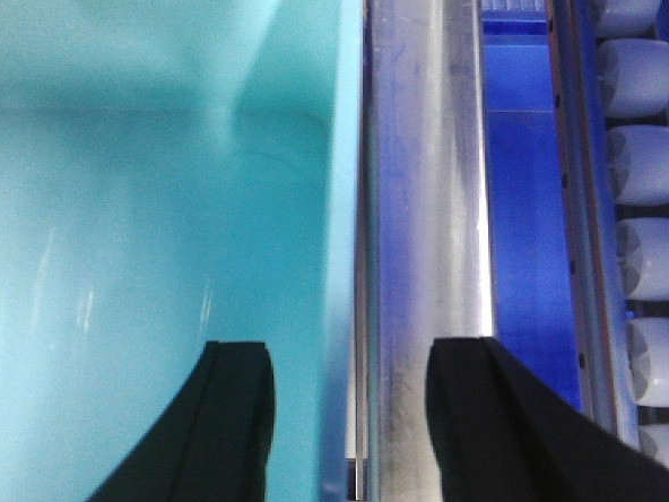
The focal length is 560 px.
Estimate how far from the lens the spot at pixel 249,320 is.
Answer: 208 millimeters
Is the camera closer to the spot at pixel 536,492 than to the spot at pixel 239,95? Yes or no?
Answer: yes
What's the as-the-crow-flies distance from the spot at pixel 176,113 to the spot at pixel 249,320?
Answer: 88 millimeters
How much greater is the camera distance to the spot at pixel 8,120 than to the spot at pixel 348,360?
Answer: 107 millimeters
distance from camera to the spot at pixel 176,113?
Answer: 223 millimeters
